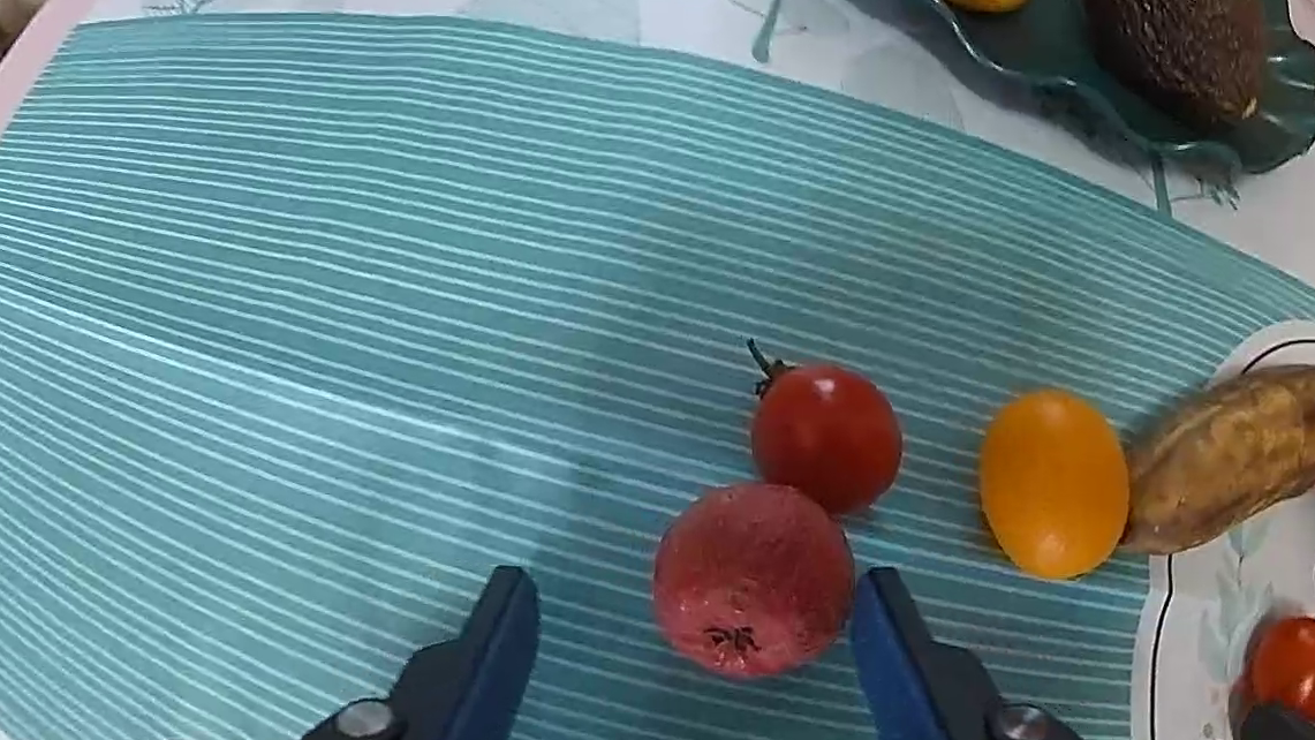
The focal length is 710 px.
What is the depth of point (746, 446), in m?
0.142
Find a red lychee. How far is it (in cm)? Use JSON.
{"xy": [754, 582], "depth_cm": 10.5}
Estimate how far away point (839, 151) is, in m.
0.166
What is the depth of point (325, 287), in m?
0.147
